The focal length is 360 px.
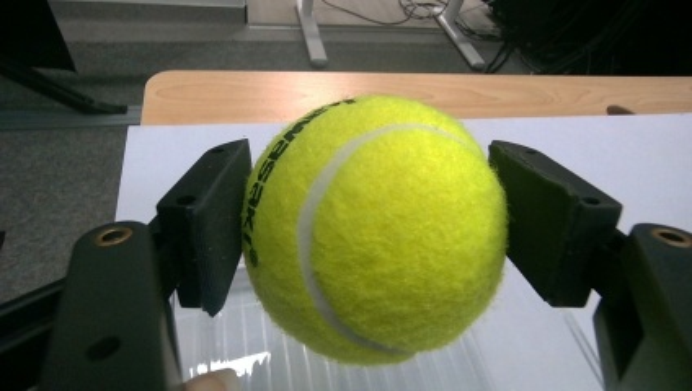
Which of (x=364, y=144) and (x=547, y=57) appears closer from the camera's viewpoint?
(x=364, y=144)

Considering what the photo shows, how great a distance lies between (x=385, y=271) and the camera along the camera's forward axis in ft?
0.20

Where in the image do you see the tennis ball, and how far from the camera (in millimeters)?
[376,227], 59 millimeters

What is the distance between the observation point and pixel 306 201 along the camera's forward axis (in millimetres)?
62

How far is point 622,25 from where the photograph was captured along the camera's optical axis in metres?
1.25

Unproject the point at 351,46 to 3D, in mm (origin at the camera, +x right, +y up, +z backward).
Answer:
(26, 707, -1668)

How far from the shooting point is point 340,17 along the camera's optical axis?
1814mm

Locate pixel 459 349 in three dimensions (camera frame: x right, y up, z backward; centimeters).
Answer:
(6.7, -9.1, -21.0)

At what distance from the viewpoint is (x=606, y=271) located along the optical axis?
0.246 ft

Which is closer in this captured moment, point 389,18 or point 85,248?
point 85,248

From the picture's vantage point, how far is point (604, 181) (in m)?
0.33

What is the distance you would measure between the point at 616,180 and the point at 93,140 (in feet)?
3.96

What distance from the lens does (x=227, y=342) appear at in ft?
0.61

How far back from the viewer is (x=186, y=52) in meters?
1.40

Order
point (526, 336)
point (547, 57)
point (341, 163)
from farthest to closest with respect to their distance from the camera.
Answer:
point (547, 57) → point (526, 336) → point (341, 163)

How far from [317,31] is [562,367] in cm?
164.5

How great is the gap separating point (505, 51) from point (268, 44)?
4.168 ft

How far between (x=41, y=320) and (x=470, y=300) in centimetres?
8.0
